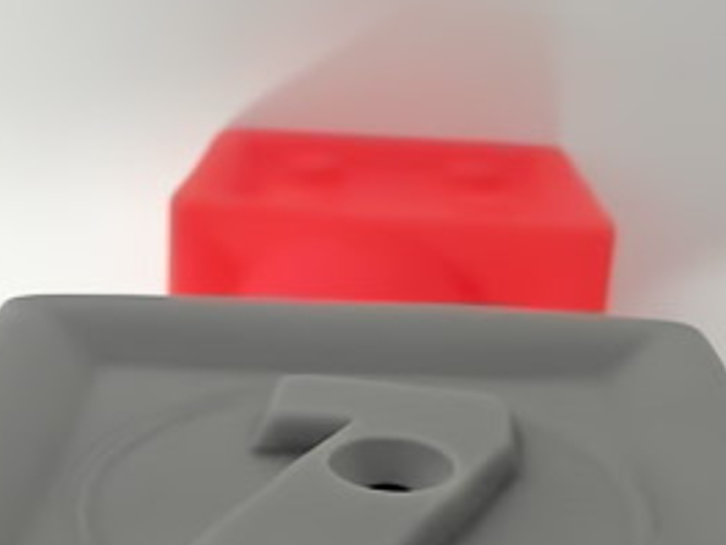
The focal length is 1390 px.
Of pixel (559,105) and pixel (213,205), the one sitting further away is pixel (559,105).
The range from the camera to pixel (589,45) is twenty-one centimetres.
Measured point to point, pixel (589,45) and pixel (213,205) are seven centimetres apart.
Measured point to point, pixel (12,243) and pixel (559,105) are nine centimetres apart.
